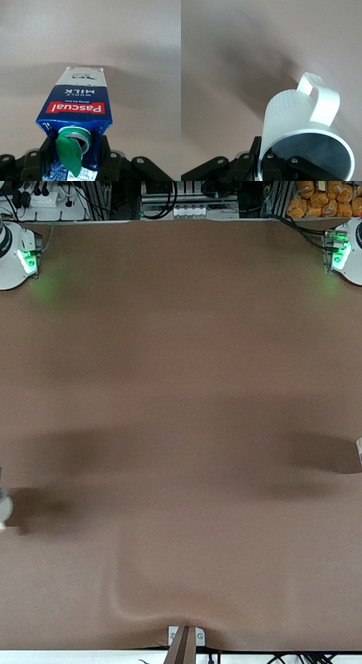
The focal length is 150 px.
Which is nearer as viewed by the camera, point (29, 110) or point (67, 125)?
point (67, 125)

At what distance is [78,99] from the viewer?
0.520 feet

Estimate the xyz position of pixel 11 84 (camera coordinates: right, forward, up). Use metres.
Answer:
(-0.213, 0.384, 0.015)

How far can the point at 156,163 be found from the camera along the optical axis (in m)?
0.480

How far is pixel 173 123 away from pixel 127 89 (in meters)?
0.178

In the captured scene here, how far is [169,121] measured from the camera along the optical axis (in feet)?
1.396

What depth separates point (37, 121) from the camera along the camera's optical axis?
0.406ft

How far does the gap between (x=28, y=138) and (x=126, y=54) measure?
380 millimetres

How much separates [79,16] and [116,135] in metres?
0.339

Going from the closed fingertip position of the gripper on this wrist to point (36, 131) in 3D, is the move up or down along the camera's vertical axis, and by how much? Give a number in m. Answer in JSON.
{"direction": "down", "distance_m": 0.060}

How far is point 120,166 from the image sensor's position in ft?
0.349

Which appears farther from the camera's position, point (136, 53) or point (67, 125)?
point (136, 53)

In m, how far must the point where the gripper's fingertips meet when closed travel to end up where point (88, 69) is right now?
0.161

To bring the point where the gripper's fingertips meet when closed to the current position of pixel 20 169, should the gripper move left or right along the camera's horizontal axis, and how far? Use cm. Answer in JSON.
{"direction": "left", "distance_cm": 3.6}

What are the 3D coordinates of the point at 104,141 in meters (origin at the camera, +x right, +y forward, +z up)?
(0.013, 0.140, -0.050)

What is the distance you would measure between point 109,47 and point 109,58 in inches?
1.03

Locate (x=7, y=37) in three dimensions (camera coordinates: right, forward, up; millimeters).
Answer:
(-199, 343, 128)

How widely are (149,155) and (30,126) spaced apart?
0.384m

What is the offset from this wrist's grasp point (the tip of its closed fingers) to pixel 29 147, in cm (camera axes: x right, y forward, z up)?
(-17.9, 29.3, -11.7)

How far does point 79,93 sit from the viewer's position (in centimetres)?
17.2

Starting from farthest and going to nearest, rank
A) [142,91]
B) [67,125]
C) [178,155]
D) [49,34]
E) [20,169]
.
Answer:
[178,155] > [142,91] > [49,34] > [67,125] > [20,169]

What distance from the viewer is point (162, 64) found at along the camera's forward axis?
14.54 inches

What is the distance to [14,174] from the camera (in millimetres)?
102

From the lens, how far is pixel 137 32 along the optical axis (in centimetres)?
34.3

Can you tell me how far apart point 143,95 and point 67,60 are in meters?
0.221

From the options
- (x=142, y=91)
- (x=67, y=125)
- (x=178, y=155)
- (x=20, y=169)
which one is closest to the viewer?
(x=20, y=169)
